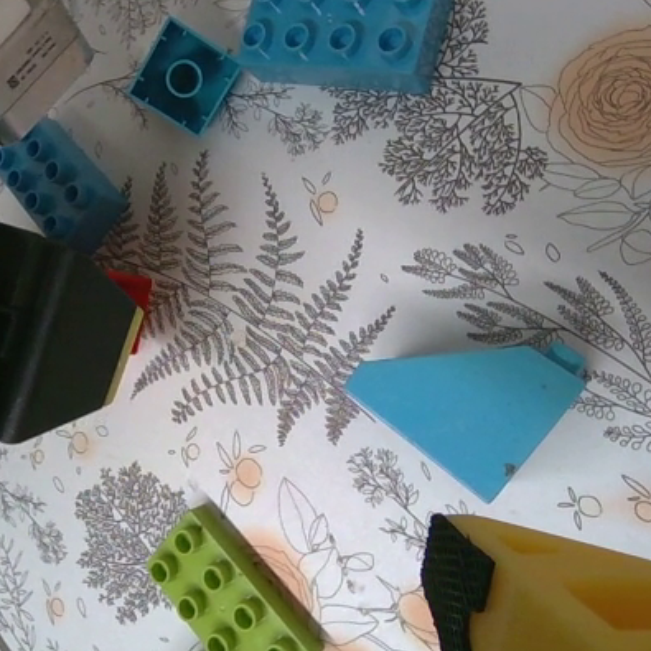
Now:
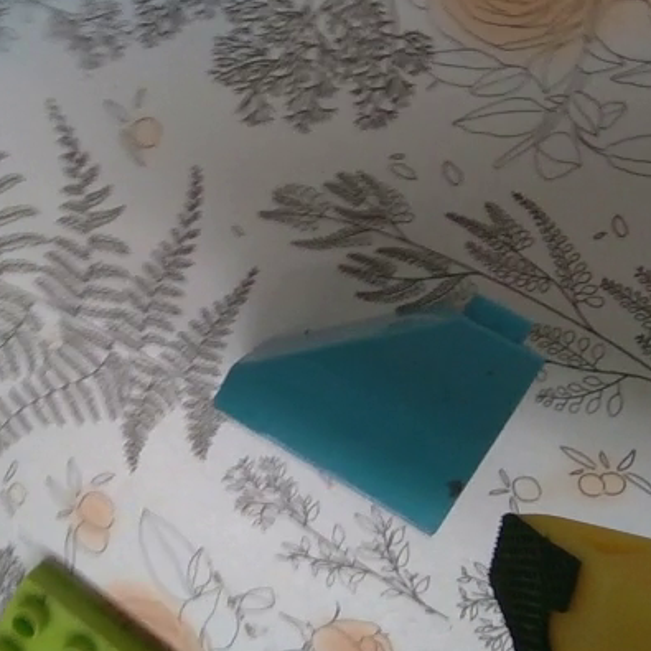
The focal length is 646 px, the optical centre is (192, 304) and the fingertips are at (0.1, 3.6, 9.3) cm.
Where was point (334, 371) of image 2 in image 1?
[431, 374]
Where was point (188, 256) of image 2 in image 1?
[345, 292]
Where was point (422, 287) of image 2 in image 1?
[519, 335]
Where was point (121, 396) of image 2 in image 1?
[280, 388]
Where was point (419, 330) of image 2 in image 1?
[497, 353]
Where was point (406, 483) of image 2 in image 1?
[474, 460]
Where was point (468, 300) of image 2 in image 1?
[551, 346]
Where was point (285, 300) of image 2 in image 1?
[413, 333]
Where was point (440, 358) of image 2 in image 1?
[509, 373]
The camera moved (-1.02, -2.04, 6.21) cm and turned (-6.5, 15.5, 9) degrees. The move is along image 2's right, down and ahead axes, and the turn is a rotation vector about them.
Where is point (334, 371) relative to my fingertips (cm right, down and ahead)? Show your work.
Same point in image 1: (431, 374)
Lens distortion: small
With the camera's turn undone = (431, 374) rotated by (6.5, -15.5, -9) degrees = (248, 276)
Parallax in y = 276 - 371 = -95 px
Pixels from centre = 276 - 304 = -28 px
Depth = (focal length * move down - pixels from centre * move ahead) / parallax = (646 * (-2.04) - (-28) * 6.21) / (-95) = (-1317.84 - (-173.88)) / (-95) = -1143.96 / (-95) = 12.0 cm
Right of the camera = (x - centre x) * depth / focal length = (334 - 192) * 12.0 / 646 = 2.6 cm
Down from the camera = (y - centre y) * depth / focal length = (371 - 304) * 12.0 / 646 = 1.2 cm
Offset = (right, down, depth) - fingertips = (2.6, 1.2, 12.0) - (0.1, 3.6, 9.3) = (2.5, -2.4, 2.7) cm
Would closing now pinch that exact spot? no
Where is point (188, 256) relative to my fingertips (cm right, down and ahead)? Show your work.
Same point in image 1: (345, 292)
Lens distortion: small
With the camera's turn undone = (345, 292) rotated by (6.5, -15.5, -9) degrees = (159, 209)
Parallax in y = 209 - 256 = -47 px
Pixels from centre = 209 - 304 = -95 px
Depth = (focal length * move down - pixels from centre * move ahead) / parallax = (646 * (-2.04) - (-95) * 6.21) / (-47) = (-1317.84 - (-589.95)) / (-47) = -727.89 / (-47) = 15.5 cm
Right of the camera = (x - centre x) * depth / focal length = (188 - 192) * 15.5 / 646 = -0.1 cm
Down from the camera = (y - centre y) * depth / focal length = (256 - 304) * 15.5 / 646 = -1.2 cm
Offset = (right, down, depth) - fingertips = (-0.1, -1.2, 15.5) - (0.1, 3.6, 9.3) = (-0.2, -4.8, 6.2) cm
Would closing now pinch that exact spot? no
